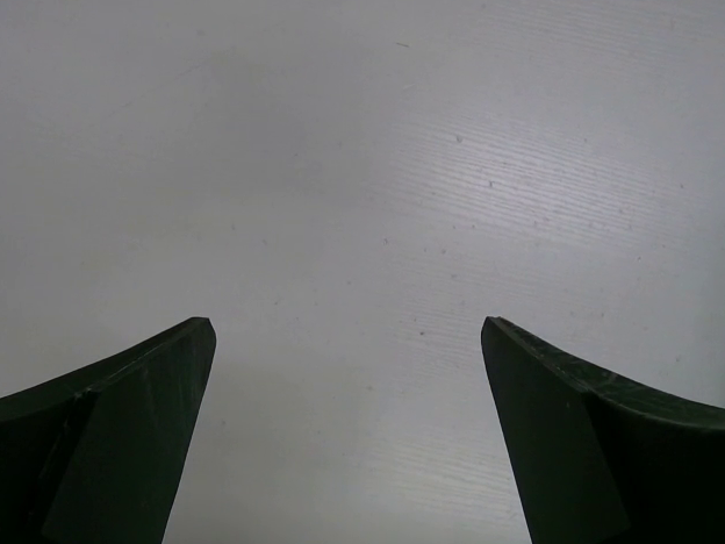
The camera sees the spot at (533, 140) at a depth of 0.339 m.
The spot at (401, 331) appears at a camera distance of 0.338 m.
The segment joining the spot at (474, 281) and the spot at (59, 48) has a length of 0.354 m.
The camera depth at the spot at (105, 210) is 0.336 m.
